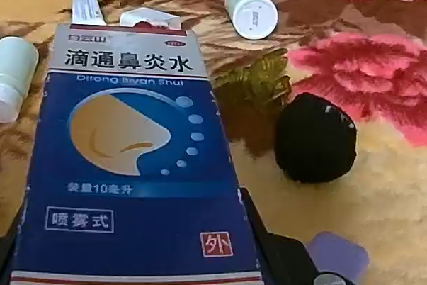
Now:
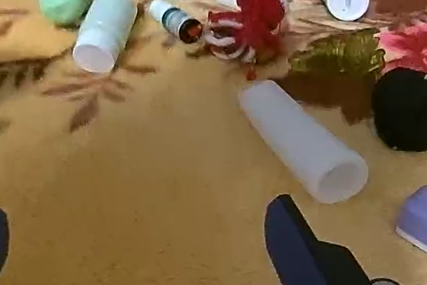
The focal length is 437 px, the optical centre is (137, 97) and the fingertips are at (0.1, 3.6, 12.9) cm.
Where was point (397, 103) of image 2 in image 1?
[298, 139]
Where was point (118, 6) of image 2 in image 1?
[17, 54]
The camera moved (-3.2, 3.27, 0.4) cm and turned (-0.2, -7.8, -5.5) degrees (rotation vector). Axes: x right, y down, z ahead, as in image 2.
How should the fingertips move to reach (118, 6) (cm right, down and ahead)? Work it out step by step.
Same point in image 1: (17, 54)
Lens distortion: small
Without the rotation = (17, 54) rotated by (0.2, 7.8, 5.5) degrees = (83, 45)
Disparity in y = 45 - 6 = 39 px
Pixels from centre = 45 - 97 = -52 px
Depth = (focal length × move down - pixels from centre × move ahead) / disparity = (437 × 3.27 - (-52) × 0.4) / 39 = (1428.99 - (-20.8)) / 39 = 1449.79 / 39 = 37.2 cm
Right of the camera ≈ -1.6 cm
Down from the camera ≈ -7.9 cm
Offset = (right, down, depth) - fingertips = (-1.6, -7.9, 37.2) - (0.1, 3.6, 12.9) = (-1.7, -11.5, 24.3) cm
Between the fingers? no
